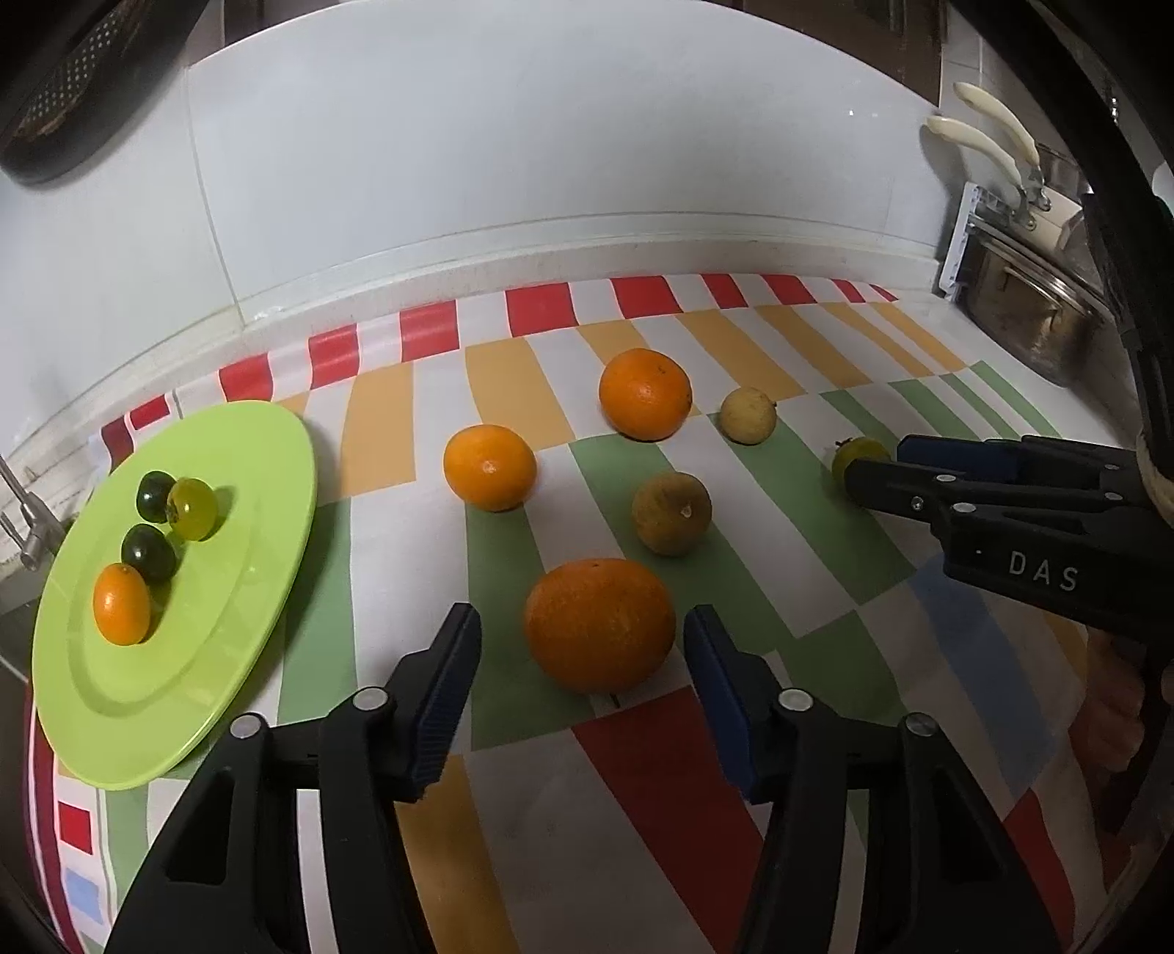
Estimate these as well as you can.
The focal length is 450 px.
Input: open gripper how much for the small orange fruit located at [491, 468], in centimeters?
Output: approx. 3.5 centimeters
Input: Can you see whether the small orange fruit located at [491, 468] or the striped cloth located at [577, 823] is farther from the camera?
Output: the small orange fruit
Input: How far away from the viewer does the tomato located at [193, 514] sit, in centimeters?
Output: approx. 14.4 centimeters
